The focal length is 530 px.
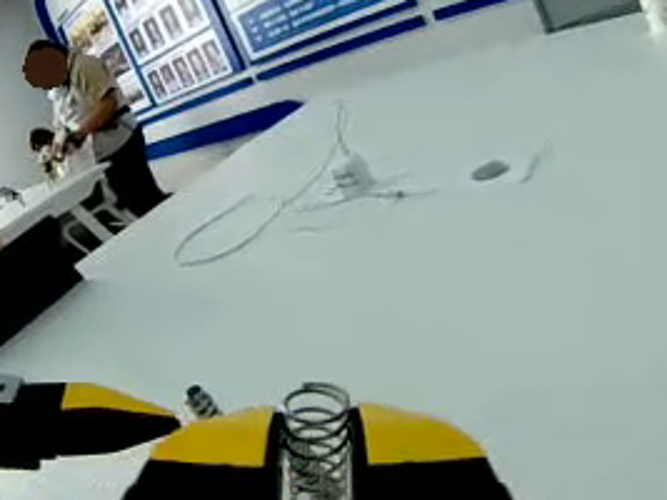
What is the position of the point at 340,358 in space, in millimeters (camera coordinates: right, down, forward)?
(5, 75, 356)

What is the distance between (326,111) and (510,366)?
0.932m

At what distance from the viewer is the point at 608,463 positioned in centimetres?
19.7

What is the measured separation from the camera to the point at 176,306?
542 millimetres

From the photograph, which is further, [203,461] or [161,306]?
[161,306]

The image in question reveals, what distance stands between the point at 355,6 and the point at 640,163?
2.325m

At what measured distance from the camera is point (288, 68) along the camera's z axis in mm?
2919

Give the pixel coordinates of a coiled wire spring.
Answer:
(316, 476)

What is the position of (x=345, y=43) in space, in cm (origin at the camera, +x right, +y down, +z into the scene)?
(6.9, -107.0, 259.2)

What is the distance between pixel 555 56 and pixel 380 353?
2.204 ft

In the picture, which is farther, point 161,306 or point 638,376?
point 161,306

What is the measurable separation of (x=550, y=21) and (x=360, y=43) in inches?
46.90

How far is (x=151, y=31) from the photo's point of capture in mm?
3381

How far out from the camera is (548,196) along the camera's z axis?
0.420 metres

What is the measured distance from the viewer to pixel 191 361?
0.428m

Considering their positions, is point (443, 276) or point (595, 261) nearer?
point (595, 261)

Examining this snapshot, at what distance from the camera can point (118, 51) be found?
3.745 metres

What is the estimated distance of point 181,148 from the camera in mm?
4073
